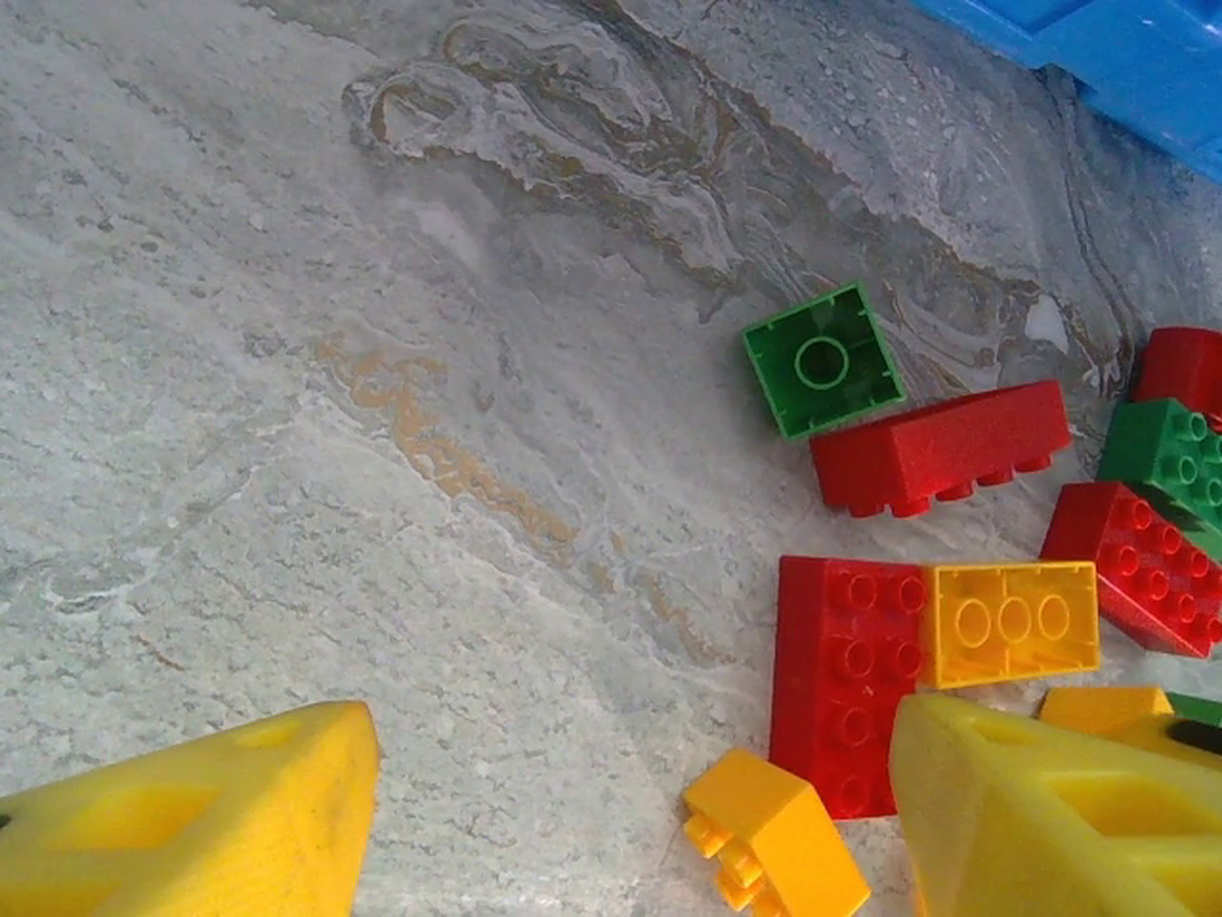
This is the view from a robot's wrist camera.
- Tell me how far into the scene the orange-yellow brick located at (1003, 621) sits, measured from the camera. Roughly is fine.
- Its depth is about 8 inches.
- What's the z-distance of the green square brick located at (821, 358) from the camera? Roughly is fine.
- 8 inches, roughly.
